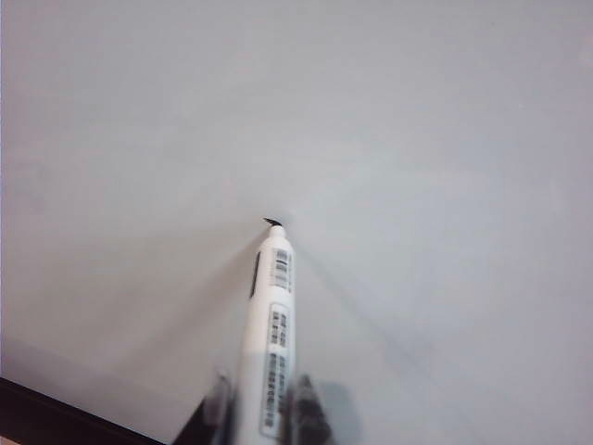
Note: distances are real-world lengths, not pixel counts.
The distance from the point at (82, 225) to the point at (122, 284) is 4 cm.
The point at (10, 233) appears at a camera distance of 25 cm.
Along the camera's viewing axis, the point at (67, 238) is 24 cm out.
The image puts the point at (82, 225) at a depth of 24 cm.
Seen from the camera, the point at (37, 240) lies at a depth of 25 cm.
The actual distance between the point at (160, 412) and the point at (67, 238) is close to 12 cm.
